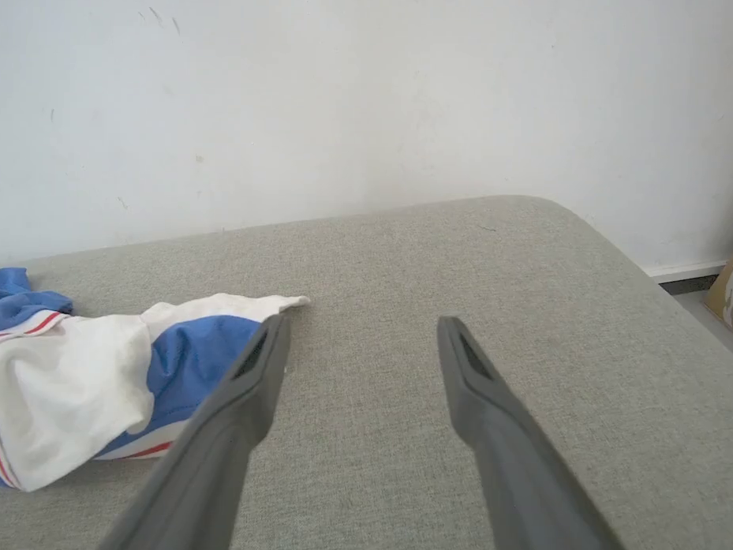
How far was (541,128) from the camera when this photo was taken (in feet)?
1.79

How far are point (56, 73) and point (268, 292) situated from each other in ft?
1.24

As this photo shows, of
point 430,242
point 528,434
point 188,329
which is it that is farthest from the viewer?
point 430,242

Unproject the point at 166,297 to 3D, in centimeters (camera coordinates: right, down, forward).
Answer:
(-17.5, 2.0, 33.8)

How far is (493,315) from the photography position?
30.2cm

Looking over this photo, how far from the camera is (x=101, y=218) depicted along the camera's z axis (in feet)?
1.80

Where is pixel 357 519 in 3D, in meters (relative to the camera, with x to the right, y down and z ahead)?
(-0.005, 0.125, 0.195)

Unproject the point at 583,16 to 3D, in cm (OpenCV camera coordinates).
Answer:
(26.2, -31.2, 46.1)

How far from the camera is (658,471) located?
0.21m

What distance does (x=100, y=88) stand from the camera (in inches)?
17.54

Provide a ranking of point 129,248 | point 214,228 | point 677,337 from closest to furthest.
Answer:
point 677,337 → point 129,248 → point 214,228

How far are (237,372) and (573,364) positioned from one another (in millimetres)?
248

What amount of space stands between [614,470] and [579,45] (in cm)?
49.9

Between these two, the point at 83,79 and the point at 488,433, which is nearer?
the point at 488,433

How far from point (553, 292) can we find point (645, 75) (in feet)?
1.34

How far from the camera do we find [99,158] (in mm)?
496

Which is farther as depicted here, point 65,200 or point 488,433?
point 65,200

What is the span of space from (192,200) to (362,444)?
17.90 inches

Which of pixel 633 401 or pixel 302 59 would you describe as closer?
pixel 633 401

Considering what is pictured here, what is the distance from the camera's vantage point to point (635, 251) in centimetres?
71.5

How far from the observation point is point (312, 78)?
0.47 metres

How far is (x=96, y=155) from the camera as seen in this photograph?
493 millimetres

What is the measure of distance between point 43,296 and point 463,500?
34.2 cm
